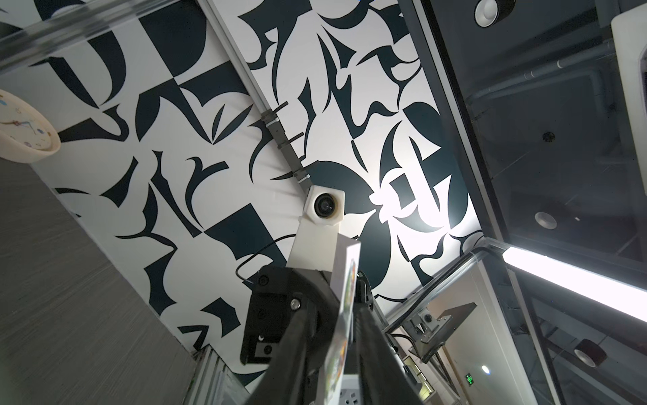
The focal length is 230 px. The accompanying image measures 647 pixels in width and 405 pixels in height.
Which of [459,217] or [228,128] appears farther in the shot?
[459,217]

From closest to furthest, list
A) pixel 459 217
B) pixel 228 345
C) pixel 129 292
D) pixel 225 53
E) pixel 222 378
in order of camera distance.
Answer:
pixel 129 292
pixel 225 53
pixel 222 378
pixel 228 345
pixel 459 217

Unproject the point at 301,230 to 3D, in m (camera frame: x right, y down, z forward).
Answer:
(-0.026, 0.030, 0.203)

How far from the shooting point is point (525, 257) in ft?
2.12

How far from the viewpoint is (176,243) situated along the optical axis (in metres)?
0.58

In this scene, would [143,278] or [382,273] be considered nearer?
[143,278]

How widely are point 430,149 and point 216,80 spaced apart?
2.069 feet

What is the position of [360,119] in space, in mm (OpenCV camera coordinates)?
(89, -202, 650)

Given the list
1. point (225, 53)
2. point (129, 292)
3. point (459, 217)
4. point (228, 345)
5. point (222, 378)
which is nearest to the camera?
point (129, 292)

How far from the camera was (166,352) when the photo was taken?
0.49 metres

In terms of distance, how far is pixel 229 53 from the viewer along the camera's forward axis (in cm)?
54.4

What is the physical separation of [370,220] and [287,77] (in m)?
0.44

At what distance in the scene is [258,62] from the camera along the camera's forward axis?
573 mm

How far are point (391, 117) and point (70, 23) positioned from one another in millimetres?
752

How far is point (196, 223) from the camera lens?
0.58 meters

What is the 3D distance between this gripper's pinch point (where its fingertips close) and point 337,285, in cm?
1.5

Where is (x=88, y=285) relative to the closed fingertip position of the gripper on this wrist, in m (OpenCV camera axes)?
(-0.442, 0.104, 0.317)

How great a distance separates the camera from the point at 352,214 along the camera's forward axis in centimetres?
67.7

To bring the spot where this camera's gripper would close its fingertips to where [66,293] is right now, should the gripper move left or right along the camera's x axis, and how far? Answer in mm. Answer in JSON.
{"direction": "left", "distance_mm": 435}

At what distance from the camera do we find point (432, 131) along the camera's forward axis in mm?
708

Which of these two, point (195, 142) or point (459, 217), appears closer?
point (195, 142)

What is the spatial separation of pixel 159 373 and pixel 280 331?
0.47 m

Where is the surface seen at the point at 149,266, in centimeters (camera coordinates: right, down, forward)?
(-45.5, 16.8, 56.8)

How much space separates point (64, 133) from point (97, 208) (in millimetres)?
165

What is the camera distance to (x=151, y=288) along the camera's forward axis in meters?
0.58

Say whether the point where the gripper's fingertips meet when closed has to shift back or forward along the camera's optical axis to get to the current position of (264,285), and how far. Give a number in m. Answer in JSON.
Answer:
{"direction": "forward", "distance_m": 0.078}

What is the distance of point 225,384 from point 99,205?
1.725ft
